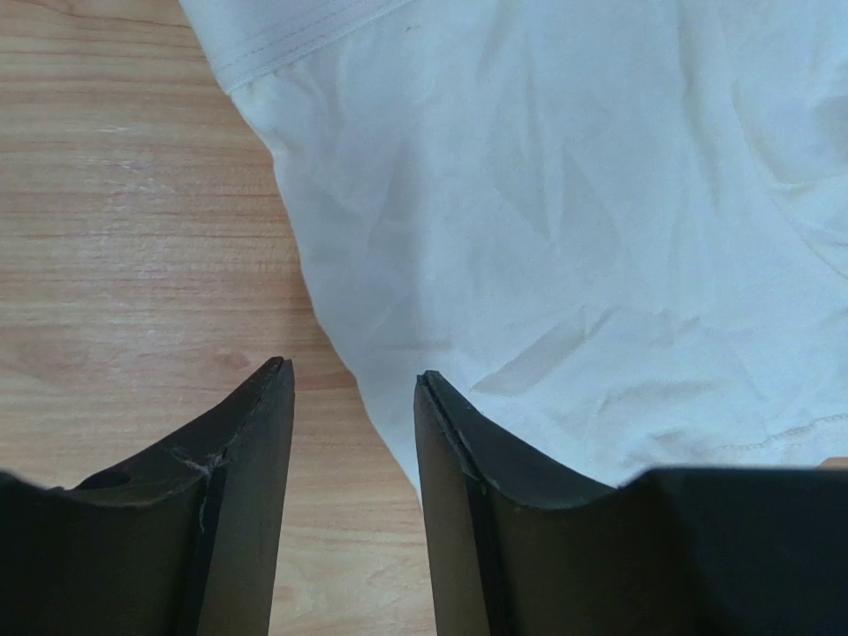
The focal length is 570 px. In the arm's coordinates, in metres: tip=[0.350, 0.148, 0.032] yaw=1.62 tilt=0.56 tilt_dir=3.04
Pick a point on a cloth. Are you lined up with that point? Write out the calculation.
Cloth: at (604, 182)
Spot straight below the gripper: (349, 358)
Error right in the picture ≈ 0.069 m
Error up in the picture ≈ 0.049 m
Picture right, in the arm's axes = (cos(yaw), sin(yaw)) = (cos(1.62), sin(1.62)) = (-0.049, 0.999)
Picture up, in the arm's axes = (-sin(yaw), cos(yaw)) = (-0.999, -0.049)
Move = error right × picture right + error up × picture up = 0.069 × (-0.049, 0.999) + 0.049 × (-0.999, -0.049) = (-0.052, 0.067) m
Goal = tip + move = (0.350, 0.148) + (-0.052, 0.067) = (0.298, 0.215) m
Distance to move = √((-0.052)² + 0.067²) = 0.085 m
Lined up (within 0.02 m)? 0.085 ≥ 0.02, so no
